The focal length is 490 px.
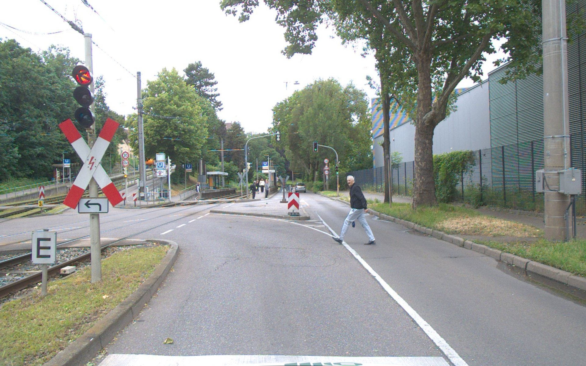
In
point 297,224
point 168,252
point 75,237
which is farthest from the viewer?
point 297,224

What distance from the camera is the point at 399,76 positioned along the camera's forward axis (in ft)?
76.6

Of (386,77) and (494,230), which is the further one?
(386,77)

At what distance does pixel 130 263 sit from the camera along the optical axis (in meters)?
8.71

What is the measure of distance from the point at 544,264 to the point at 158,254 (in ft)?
23.7

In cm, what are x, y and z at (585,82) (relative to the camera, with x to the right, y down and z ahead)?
(1150, -373, 1969)

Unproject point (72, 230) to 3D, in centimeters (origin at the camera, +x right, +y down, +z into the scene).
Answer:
(-855, 181, 1866)

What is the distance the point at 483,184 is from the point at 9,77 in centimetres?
6385

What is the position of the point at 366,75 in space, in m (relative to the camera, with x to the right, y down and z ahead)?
(4.14, -6.00, 29.58)

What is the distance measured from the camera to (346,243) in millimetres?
12855

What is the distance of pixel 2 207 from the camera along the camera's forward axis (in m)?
40.2

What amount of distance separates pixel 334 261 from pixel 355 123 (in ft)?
227

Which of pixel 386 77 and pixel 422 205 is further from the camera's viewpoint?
pixel 386 77

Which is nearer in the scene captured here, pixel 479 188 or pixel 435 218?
pixel 435 218

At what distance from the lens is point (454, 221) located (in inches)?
614

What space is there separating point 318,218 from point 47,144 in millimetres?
57032

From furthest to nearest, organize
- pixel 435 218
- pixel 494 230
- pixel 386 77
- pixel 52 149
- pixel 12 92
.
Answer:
1. pixel 52 149
2. pixel 12 92
3. pixel 386 77
4. pixel 435 218
5. pixel 494 230

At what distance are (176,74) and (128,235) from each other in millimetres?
47446

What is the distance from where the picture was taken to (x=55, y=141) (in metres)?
67.6

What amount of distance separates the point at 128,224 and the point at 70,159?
6436 centimetres

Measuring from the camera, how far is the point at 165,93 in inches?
2331

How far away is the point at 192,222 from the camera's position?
19635 millimetres

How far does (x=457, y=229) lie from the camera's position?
46.9 feet
